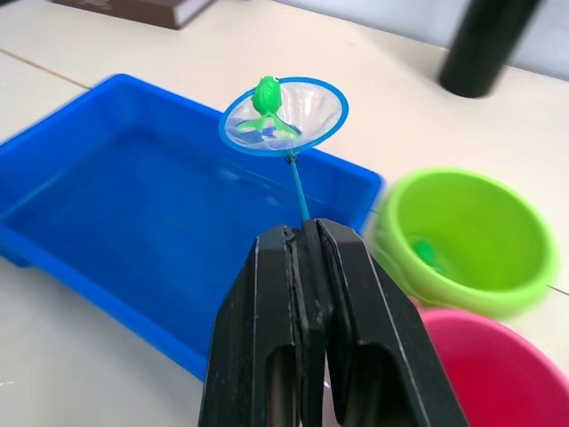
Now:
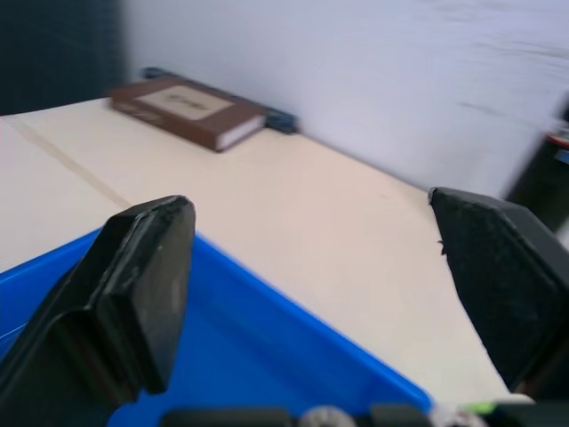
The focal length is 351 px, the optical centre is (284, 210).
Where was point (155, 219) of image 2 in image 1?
on the gripper
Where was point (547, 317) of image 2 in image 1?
on the gripper
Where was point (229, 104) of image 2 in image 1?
out of view
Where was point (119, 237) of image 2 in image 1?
on the gripper
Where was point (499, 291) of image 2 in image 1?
on the gripper
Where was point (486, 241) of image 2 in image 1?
on the gripper
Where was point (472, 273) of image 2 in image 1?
on the gripper
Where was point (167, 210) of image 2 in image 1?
on the gripper
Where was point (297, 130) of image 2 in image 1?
out of view
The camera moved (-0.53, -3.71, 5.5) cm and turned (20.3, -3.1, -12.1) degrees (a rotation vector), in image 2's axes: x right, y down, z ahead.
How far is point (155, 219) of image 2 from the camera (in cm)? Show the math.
Match in image 1: it moves with the camera, so can't triangulate
Estimated depth ≈ 7.4 cm
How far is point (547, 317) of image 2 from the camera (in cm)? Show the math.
Match in image 1: it moves with the camera, so can't triangulate
Estimated depth ≈ 5.9 cm
